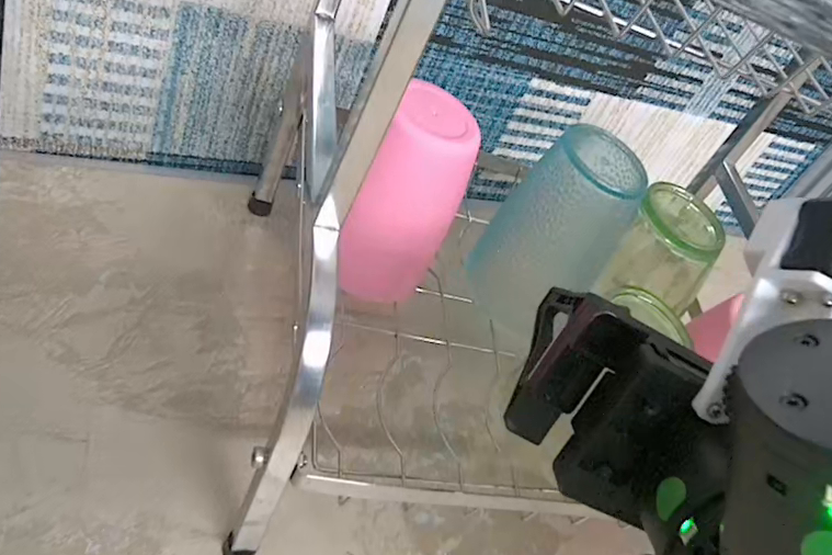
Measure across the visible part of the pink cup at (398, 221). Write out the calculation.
Actual span ≈ 11.7 cm
Edge pixels: (363, 298), (455, 99)
Span in pixels = √((455 − 363)² + (298 − 99)²) = 219 px
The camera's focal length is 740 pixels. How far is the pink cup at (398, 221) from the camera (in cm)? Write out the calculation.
Distance from the camera = focal length × actual span ÷ span in pixels = 740 × 11.7 ÷ 219 = 39.5 cm
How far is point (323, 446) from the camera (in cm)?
42.3
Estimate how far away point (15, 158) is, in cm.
44.7
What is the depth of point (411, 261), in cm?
42.1
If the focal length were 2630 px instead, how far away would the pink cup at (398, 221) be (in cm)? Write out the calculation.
Distance from the camera = focal length × actual span ÷ span in pixels = 2630 × 11.7 ÷ 219 = 140.5 cm
